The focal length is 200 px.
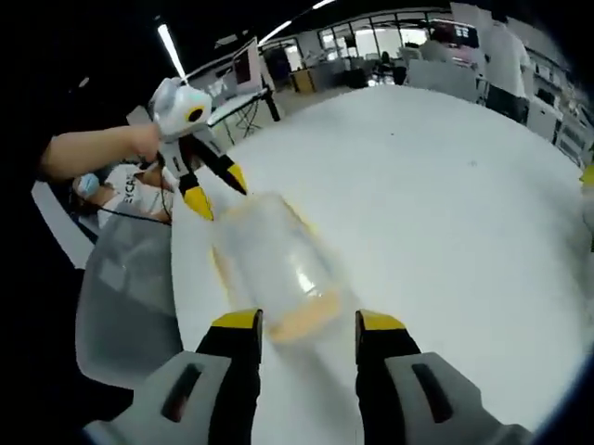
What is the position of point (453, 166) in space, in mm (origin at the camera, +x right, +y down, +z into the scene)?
(287, -115, 287)

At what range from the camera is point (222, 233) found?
0.353 metres

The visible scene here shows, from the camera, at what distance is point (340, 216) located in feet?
0.958

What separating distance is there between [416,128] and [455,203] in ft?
0.949

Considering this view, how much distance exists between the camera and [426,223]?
23.5cm

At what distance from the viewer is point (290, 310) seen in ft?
0.717

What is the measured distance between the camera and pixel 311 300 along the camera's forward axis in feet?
0.719

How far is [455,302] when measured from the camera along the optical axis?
0.158 m

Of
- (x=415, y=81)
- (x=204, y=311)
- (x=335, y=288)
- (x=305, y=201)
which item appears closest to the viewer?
(x=335, y=288)

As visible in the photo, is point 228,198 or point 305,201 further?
point 228,198

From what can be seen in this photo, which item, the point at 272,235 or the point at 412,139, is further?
the point at 412,139

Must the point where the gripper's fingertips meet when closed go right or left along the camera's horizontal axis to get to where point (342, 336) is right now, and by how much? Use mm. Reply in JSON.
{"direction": "right", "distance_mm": 28}

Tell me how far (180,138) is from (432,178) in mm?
405

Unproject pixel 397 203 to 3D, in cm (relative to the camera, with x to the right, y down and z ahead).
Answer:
(14.1, -3.4, 27.4)

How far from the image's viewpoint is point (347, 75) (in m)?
3.546

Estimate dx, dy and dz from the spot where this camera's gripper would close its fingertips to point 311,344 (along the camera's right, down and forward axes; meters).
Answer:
(-0.004, 0.072, 0.057)

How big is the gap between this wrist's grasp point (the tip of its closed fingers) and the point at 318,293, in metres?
0.098

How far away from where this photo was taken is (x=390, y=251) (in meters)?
0.228

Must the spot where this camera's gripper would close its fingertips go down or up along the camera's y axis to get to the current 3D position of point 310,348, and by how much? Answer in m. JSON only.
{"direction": "down", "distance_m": 0.076}

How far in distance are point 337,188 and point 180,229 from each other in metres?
0.385

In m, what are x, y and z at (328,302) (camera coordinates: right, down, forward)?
(0.027, 0.088, 0.212)

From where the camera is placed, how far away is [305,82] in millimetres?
3762

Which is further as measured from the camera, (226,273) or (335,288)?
(226,273)

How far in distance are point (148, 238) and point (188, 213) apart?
13.0cm

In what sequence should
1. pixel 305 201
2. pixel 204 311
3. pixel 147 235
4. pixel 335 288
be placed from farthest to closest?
pixel 147 235 > pixel 305 201 > pixel 204 311 > pixel 335 288

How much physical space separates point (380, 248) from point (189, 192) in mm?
250

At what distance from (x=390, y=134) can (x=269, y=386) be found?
53.7 centimetres
